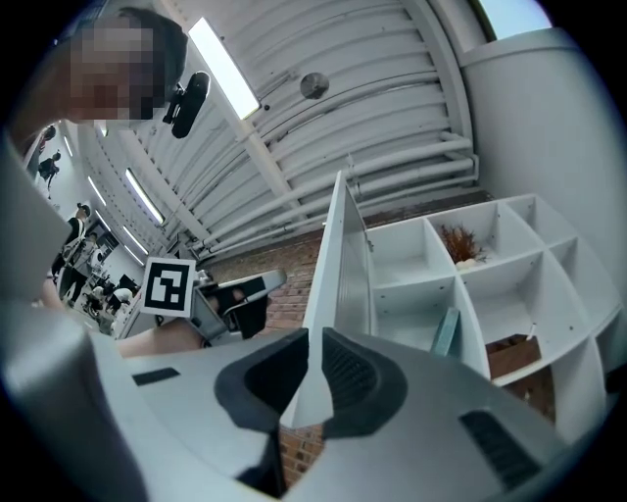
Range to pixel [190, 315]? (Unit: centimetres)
12 cm
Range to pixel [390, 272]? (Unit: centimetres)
72 cm
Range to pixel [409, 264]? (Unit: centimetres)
69 cm
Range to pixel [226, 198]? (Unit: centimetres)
191 cm
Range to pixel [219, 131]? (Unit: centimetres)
125 cm
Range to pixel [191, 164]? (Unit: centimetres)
157 cm
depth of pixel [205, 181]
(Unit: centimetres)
173 cm
